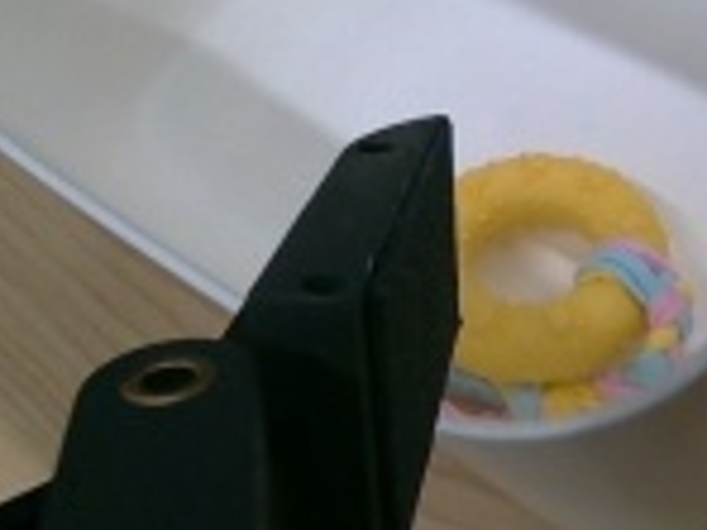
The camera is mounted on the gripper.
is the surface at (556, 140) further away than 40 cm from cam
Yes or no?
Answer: No
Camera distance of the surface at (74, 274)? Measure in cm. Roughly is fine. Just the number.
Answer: 36
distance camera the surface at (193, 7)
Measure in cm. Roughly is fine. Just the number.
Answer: 37
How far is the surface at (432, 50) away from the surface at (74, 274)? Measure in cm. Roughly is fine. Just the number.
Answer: 13
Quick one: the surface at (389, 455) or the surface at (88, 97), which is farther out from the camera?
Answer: surface at (88, 97)
